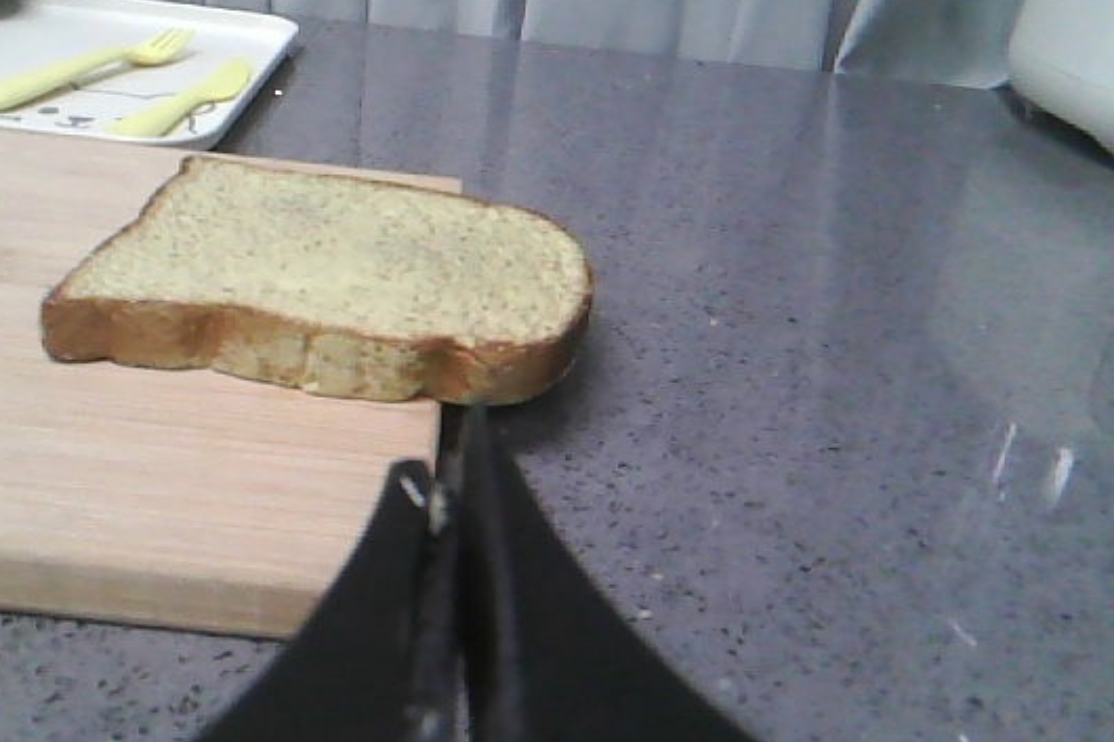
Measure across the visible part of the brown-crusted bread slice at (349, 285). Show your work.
Actual span ≈ 13.9 cm
Endpoints: (94, 252), (588, 317)
Span in pixels = √((588 − 94)² + (317 − 252)²) = 498 px
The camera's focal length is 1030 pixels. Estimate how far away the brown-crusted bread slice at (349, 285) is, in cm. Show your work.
Distance = focal length × actual span ÷ span in pixels = 1030 × 13.9 ÷ 498 = 28.7 cm
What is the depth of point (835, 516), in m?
0.269
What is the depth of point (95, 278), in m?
0.278
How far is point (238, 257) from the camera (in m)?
0.299
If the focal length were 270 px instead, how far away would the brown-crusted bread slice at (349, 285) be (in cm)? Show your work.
Distance = focal length × actual span ÷ span in pixels = 270 × 13.9 ÷ 498 = 7.5 cm
